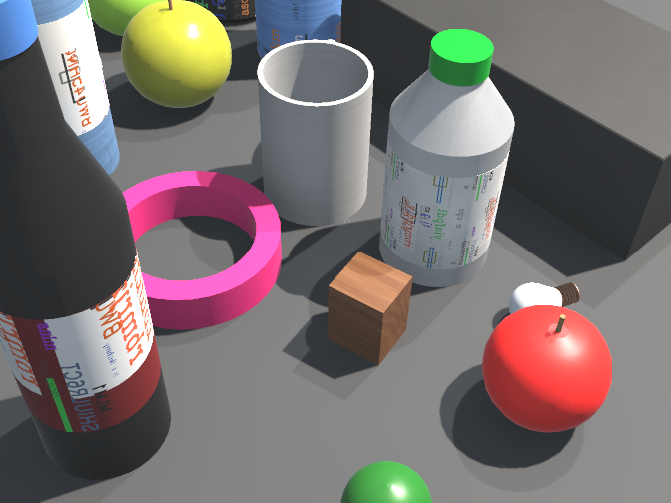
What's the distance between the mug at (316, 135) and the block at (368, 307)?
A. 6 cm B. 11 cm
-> B.
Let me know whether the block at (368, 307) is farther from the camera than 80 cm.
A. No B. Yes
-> A.
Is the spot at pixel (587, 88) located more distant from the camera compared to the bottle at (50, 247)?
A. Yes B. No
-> A.
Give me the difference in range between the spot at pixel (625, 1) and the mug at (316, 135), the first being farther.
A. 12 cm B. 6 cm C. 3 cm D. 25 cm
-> D.
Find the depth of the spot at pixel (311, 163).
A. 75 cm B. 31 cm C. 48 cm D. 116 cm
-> C.
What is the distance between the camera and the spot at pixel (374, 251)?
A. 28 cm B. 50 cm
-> B.
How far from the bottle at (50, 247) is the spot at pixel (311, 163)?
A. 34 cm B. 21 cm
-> B.
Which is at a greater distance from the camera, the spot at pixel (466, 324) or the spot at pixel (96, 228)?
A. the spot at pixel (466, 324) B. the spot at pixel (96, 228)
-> A.
